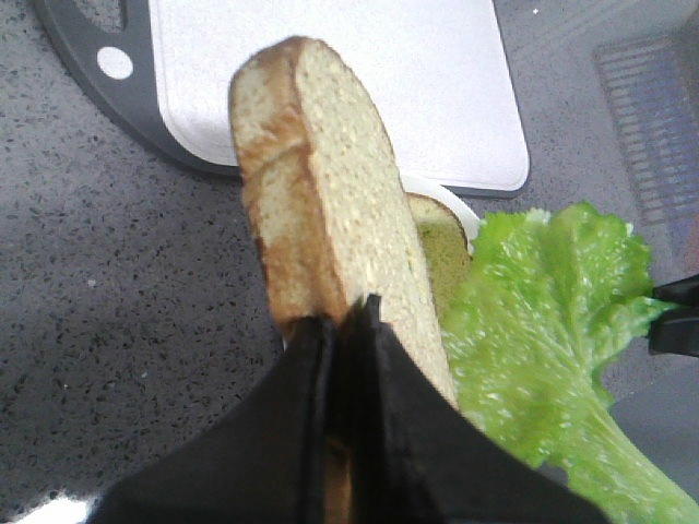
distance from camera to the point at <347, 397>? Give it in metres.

Estimated at 0.112 m.

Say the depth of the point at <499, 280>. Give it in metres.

Roughly 0.255 m.

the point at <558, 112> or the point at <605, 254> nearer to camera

The closer one is the point at <605, 254>.

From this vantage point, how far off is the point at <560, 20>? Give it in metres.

The depth is 0.572 m.

